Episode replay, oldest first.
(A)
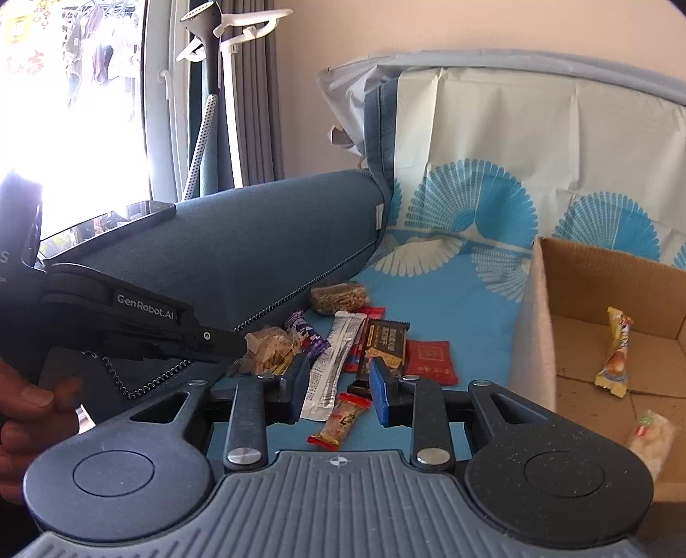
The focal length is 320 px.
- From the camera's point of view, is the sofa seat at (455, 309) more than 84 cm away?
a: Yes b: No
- b: No
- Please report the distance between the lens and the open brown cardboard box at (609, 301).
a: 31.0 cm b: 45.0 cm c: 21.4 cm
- a: 31.0 cm
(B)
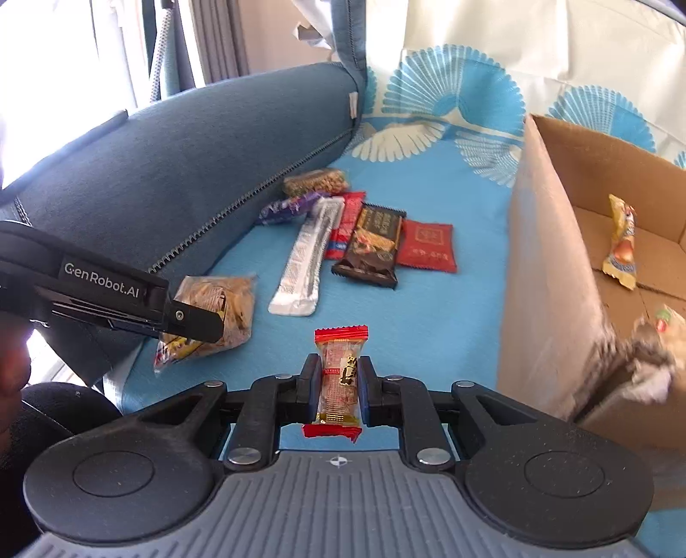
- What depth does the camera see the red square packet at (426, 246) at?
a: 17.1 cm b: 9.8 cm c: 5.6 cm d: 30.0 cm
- d: 30.0 cm
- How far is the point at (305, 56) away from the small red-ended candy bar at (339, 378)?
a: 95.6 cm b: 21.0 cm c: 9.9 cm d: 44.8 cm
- a: 95.6 cm
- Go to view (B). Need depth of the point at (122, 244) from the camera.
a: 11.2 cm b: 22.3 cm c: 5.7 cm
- b: 22.3 cm
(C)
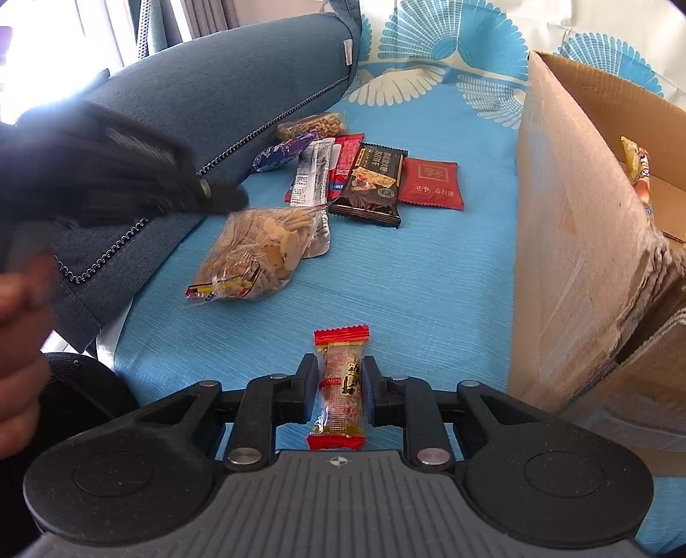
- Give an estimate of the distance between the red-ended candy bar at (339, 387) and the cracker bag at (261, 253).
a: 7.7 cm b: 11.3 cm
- b: 11.3 cm
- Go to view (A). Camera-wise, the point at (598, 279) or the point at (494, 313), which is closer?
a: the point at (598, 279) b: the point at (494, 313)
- a: the point at (598, 279)
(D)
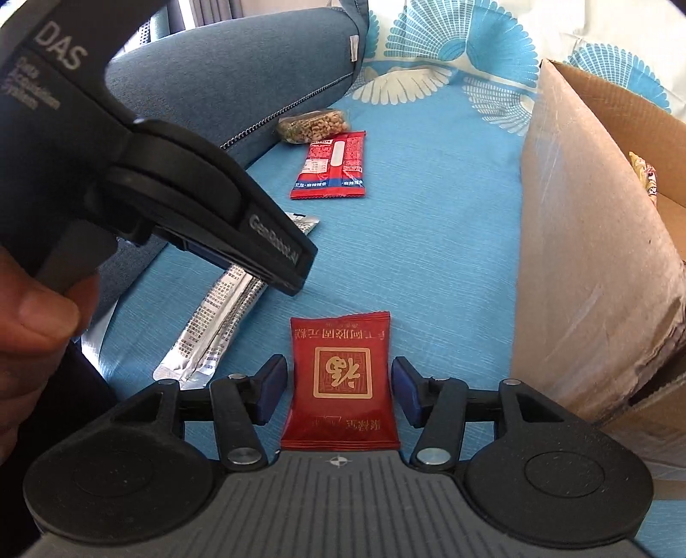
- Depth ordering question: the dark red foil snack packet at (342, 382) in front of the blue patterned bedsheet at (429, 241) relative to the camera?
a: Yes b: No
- a: Yes
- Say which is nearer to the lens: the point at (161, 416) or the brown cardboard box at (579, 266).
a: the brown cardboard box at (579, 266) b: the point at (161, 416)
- b: the point at (161, 416)
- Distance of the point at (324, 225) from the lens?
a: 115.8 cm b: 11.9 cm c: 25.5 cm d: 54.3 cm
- c: 25.5 cm
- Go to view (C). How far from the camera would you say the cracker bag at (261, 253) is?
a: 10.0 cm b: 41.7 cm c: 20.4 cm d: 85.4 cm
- c: 20.4 cm
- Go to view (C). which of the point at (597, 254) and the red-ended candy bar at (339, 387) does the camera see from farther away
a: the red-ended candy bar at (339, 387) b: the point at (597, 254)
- a: the red-ended candy bar at (339, 387)
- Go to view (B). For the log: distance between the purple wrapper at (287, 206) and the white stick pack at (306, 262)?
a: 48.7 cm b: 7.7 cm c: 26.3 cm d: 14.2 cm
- b: 7.7 cm
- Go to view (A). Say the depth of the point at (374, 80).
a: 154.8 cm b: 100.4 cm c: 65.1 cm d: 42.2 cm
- c: 65.1 cm
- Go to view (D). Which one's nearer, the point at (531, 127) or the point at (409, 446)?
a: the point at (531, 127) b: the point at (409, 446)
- b: the point at (409, 446)
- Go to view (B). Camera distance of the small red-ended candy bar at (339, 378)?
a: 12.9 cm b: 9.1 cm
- a: 12.9 cm
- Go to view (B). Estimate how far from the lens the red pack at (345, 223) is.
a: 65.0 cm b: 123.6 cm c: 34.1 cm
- c: 34.1 cm
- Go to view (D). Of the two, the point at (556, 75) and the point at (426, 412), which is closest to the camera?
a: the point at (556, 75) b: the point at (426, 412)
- b: the point at (426, 412)
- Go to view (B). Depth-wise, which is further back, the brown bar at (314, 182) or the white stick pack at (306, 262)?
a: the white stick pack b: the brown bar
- b: the brown bar
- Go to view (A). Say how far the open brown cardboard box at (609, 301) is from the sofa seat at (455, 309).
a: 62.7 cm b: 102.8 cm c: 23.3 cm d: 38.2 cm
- c: 23.3 cm
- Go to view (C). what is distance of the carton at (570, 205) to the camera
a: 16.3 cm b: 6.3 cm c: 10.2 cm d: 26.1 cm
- c: 10.2 cm
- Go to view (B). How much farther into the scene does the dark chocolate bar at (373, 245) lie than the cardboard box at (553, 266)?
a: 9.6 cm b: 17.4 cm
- b: 17.4 cm
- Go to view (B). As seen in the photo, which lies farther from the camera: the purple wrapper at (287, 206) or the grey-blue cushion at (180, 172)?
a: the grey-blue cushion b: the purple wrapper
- b: the purple wrapper
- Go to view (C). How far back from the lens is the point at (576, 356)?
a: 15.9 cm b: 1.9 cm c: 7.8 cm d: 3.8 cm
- c: 7.8 cm
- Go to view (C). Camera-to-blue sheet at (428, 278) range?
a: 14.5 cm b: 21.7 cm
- b: 21.7 cm
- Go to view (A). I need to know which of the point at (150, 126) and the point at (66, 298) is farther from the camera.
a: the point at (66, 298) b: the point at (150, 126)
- b: the point at (150, 126)
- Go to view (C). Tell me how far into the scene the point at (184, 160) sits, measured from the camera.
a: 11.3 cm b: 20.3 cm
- a: 11.3 cm
